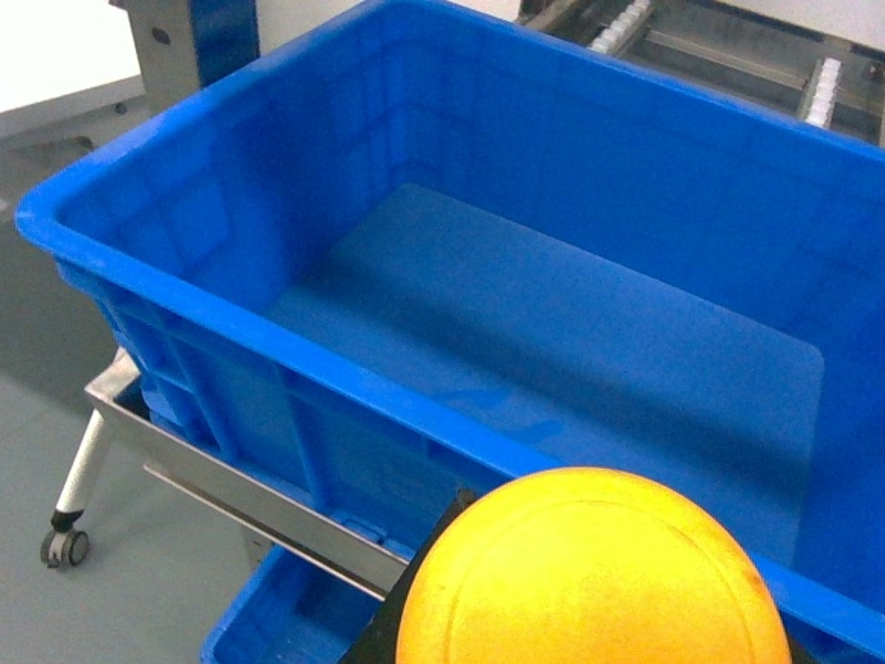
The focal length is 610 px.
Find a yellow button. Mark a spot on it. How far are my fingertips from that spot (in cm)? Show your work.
Where the fingertips would meet: at (551, 516), depth ≈ 10.1 cm
Yellow button: at (595, 603), depth ≈ 6.1 cm
Ahead = object depth − fingertip depth = 6.1 − 10.1 = -4.0 cm
Right of the fingertips ≈ 0.1 cm
Down from the fingertips ≈ 0.0 cm
Distance = √(ahead² + right² + down²) = √((-4.0)² + 0.1² + 0.0²) = 4.0 cm
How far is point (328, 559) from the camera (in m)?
0.388
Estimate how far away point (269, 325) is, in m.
0.235
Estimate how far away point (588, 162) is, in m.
0.453
